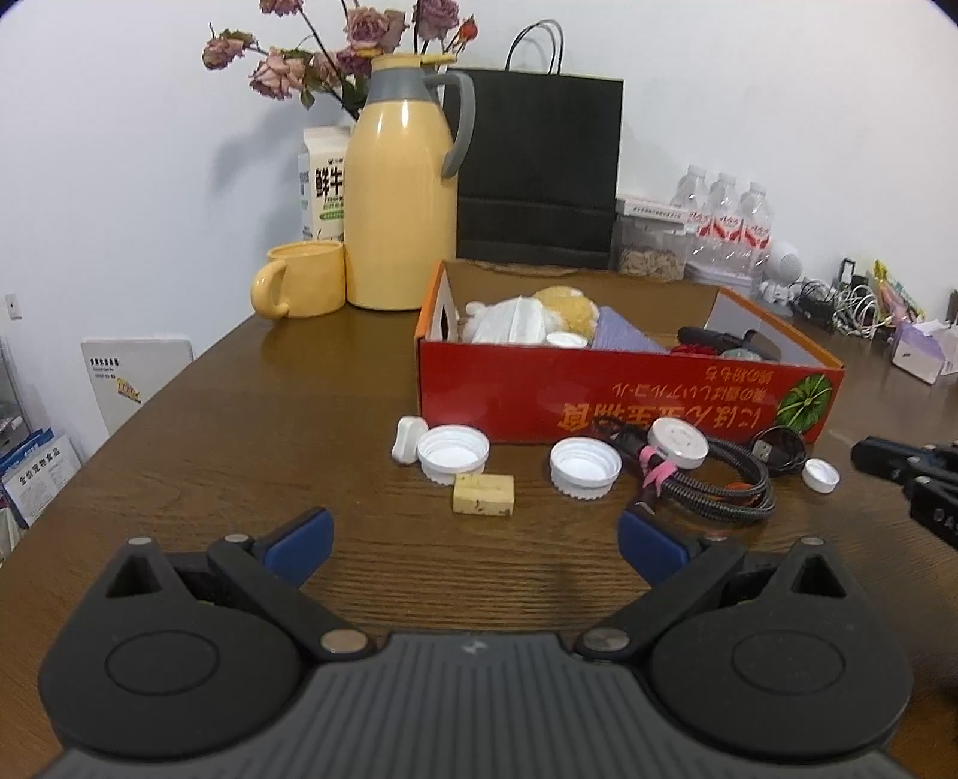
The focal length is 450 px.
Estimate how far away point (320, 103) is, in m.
0.60
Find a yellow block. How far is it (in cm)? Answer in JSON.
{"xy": [484, 495], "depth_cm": 22.7}
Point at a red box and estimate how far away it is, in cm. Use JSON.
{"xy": [629, 402], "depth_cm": 26.9}
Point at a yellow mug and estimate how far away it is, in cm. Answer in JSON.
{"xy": [303, 279], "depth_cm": 46.8}
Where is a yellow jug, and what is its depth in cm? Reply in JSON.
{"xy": [402, 204], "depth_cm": 45.5}
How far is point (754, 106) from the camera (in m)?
0.55
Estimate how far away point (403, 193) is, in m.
0.45
